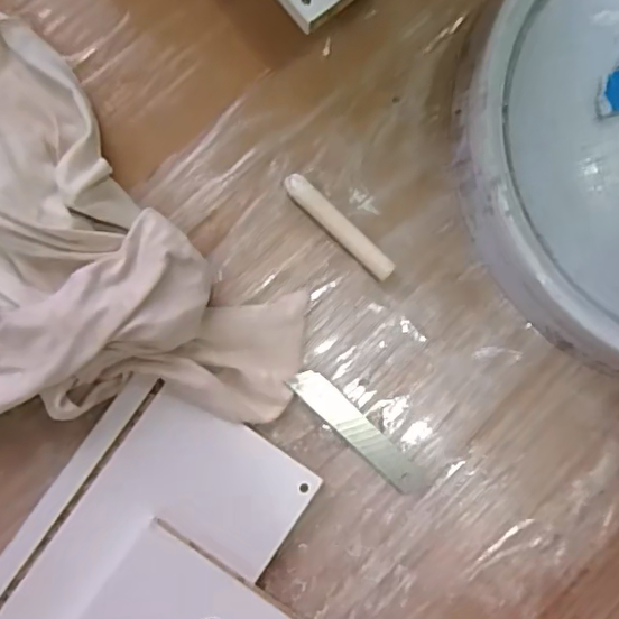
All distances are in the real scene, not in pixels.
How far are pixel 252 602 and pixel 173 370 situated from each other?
0.137 m

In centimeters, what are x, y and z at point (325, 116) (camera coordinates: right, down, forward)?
(1.0, -11.6, 39.6)

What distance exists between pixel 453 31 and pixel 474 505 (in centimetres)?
28.6

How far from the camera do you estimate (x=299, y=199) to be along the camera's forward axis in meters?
0.382

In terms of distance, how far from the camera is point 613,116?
15.33 inches

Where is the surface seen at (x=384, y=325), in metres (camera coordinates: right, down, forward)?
(0.045, 0.010, 0.392)

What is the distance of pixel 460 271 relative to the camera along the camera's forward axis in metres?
0.398

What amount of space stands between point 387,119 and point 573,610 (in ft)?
1.030

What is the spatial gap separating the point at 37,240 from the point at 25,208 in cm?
1.7

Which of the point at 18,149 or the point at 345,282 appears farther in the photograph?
the point at 345,282

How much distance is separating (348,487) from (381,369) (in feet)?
0.233

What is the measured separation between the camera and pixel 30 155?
1.144ft

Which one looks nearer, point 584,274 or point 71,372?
point 71,372

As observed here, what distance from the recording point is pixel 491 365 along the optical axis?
15.73 inches

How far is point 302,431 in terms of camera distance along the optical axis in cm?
38.0

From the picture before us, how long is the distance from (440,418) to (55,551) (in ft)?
0.740

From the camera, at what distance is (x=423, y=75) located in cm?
40.1

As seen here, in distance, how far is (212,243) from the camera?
377 millimetres

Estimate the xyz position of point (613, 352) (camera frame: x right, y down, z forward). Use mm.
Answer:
(176, 25, 374)

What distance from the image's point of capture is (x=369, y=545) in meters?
0.379
